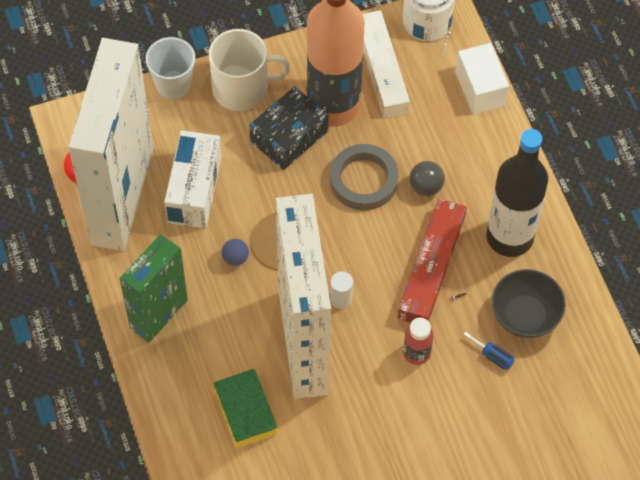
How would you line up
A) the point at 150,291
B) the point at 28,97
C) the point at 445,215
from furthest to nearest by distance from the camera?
the point at 28,97 → the point at 445,215 → the point at 150,291

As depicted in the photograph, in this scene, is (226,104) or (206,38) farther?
(206,38)

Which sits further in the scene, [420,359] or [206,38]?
[206,38]

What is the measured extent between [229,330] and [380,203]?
0.318m

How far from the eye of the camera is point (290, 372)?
2.726 m

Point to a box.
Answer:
[154,288]

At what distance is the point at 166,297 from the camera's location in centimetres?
269.9

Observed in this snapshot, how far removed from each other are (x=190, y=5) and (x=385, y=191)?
1444mm

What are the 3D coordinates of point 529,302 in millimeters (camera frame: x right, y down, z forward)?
(323, 96, 2786)

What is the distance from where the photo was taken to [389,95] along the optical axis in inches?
114.86

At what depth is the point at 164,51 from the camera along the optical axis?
293.2 centimetres

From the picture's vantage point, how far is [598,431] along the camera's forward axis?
2.693 meters

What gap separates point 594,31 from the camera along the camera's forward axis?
4134 millimetres

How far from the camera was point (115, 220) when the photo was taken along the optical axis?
2735 millimetres

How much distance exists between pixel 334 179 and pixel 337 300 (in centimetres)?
21.3

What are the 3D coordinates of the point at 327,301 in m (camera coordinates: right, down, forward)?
(0.010, 0.083, 2.450)

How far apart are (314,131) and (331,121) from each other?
0.164 ft

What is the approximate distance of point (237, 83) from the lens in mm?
2870
